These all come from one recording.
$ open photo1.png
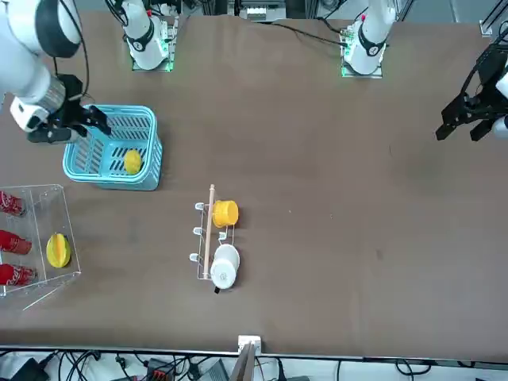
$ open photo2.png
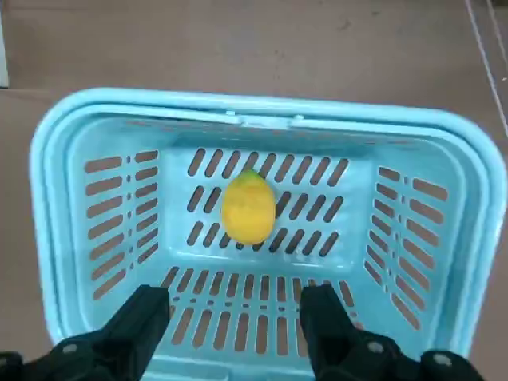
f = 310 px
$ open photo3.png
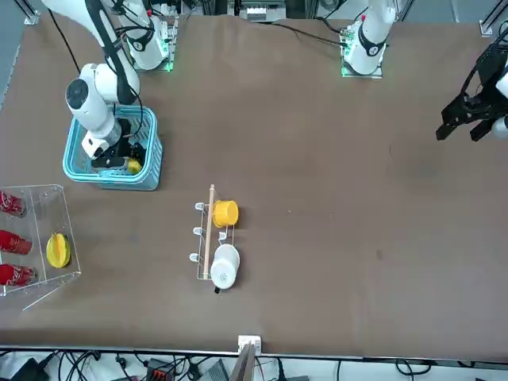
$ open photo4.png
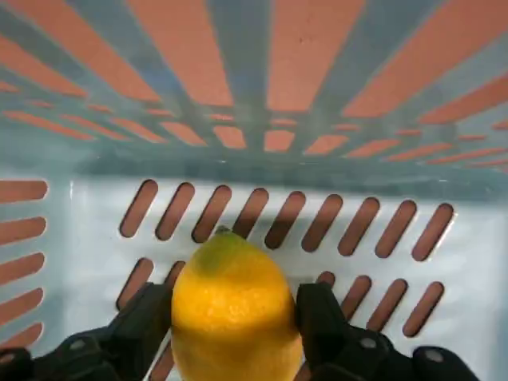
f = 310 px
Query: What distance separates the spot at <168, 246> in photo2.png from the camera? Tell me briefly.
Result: It's 40.6cm away.
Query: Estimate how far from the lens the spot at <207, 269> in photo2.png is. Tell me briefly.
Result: I'd say 39.4cm.
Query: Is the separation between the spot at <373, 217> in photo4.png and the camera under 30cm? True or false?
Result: True
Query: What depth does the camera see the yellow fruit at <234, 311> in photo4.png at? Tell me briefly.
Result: That's 11.7cm.
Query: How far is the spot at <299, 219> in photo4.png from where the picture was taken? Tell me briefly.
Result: The camera is 18.1cm from the spot at <299, 219> in photo4.png.
